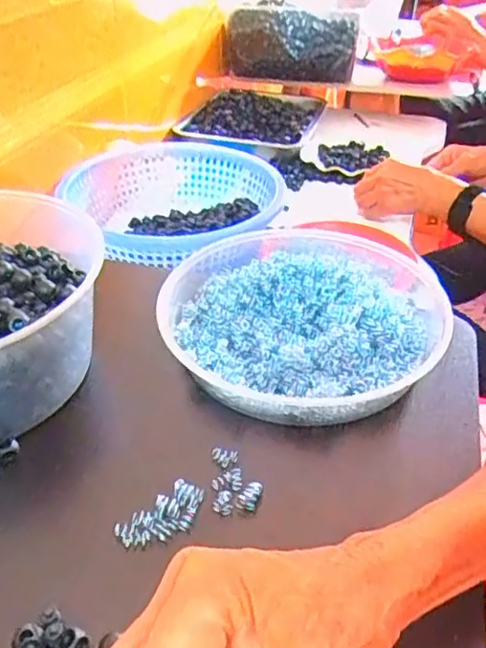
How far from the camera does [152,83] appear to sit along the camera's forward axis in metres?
1.39

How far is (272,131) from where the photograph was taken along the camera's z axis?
1.09 metres

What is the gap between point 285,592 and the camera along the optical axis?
214 mm

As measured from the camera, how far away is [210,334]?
1.525ft

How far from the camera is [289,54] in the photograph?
1197 mm

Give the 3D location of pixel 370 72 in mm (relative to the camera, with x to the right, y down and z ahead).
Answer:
(279, -551, 1247)

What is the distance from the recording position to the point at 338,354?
433mm

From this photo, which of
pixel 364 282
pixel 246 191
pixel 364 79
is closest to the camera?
pixel 364 282

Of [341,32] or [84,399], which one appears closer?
[84,399]

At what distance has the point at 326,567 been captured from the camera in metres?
0.23

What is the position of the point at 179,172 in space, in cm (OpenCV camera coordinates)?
(-9.4, -22.4, 85.2)

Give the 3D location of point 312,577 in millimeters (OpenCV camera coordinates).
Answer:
(26, 94, 219)

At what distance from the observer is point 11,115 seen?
723 millimetres

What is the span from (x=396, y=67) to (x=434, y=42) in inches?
5.23

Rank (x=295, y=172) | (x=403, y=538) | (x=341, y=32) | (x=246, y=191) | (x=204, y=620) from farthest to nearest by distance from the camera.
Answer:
1. (x=341, y=32)
2. (x=295, y=172)
3. (x=246, y=191)
4. (x=403, y=538)
5. (x=204, y=620)

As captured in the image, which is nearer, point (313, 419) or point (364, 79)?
point (313, 419)

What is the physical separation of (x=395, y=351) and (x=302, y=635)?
0.864ft

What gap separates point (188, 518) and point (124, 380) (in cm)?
21.6

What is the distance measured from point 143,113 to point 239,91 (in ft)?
1.25

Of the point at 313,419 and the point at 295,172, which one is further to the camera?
the point at 295,172

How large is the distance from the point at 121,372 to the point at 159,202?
1.305 ft

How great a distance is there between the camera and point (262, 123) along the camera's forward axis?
3.593ft

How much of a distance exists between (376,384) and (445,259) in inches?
24.23
